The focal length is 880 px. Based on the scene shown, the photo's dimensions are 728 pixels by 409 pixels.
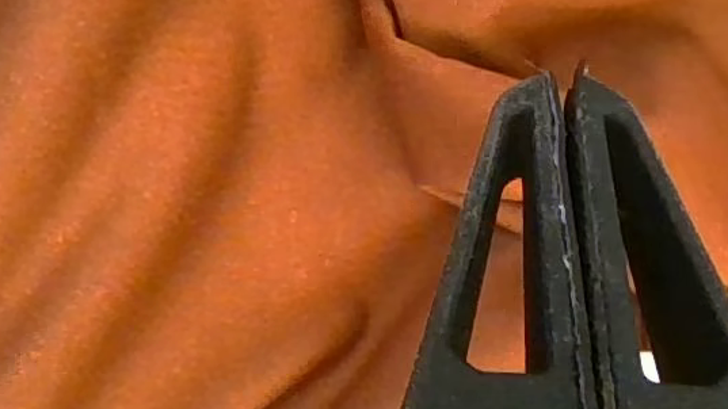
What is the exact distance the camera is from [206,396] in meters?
0.207

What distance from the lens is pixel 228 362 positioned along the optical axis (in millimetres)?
210

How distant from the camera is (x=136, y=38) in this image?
20.1 cm

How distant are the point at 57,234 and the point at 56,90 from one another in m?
0.030

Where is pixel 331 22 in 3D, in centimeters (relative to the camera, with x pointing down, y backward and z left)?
(-4.6, -22.0, 0.8)

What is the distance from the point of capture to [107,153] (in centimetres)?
19.8

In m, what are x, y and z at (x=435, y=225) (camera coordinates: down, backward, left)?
(0.005, -0.226, -0.019)

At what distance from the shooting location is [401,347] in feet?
0.715

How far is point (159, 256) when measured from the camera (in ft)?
0.669

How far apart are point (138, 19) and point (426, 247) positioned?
0.285ft

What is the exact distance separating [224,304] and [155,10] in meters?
0.069

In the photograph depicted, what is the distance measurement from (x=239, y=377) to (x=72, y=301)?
40mm

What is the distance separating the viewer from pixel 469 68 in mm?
192

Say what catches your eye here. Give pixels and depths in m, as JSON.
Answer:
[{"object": "shorts", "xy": [157, 111], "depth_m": 0.202}]

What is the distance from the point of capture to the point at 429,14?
7.63 inches
